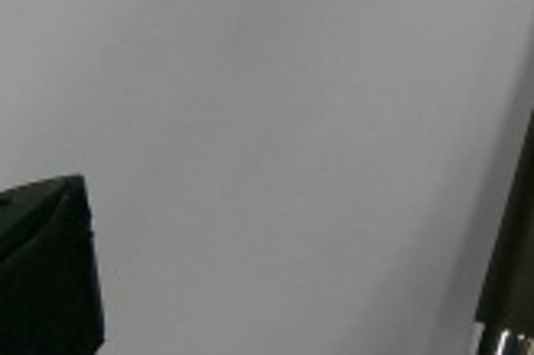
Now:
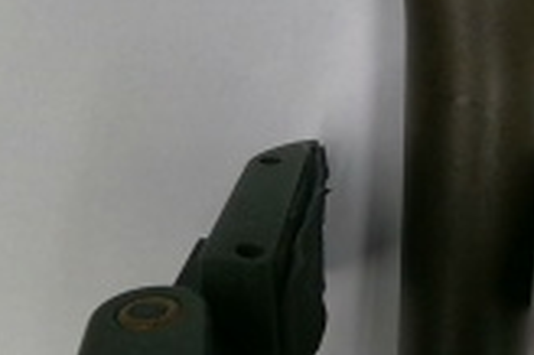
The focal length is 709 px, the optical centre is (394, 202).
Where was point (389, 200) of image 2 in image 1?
[531, 68]
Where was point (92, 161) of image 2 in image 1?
[377, 3]
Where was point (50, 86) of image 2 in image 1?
out of view
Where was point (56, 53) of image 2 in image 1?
out of view
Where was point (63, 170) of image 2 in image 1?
[359, 4]
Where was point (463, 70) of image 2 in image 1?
out of view
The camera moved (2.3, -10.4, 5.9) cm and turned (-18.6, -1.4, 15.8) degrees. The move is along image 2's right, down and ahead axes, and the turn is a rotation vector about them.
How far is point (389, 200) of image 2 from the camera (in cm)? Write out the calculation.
Match in image 1: (531, 68)
Lens distortion: small
With the camera's turn undone = (531, 68) rotated by (18.6, 1.4, -15.8) degrees = (486, -236)
Parallax in y = -236 - 200 = -436 px
Pixels from centre = -236 - 202 = -438 px
Depth = (focal length * move down - pixels from centre * move ahead) / parallax = (709 * (-10.4) - (-438) * 5.9) / (-436) = (-7373.6 - (-2584.2)) / (-436) = -4789.4 / (-436) = 11.0 cm
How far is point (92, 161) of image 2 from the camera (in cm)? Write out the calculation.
Match in image 1: (377, 3)
Lens distortion: small
With the camera's turn undone = (377, 3) rotated by (18.6, 1.4, -15.8) degrees = (296, -265)
Parallax in y = -265 - 161 = -426 px
Pixels from centre = -265 - 202 = -467 px
Depth = (focal length * move down - pixels from centre * move ahead) / parallax = (709 * (-10.4) - (-467) * 5.9) / (-426) = (-7373.6 - (-2755.3)) / (-426) = -4618.3 / (-426) = 10.8 cm
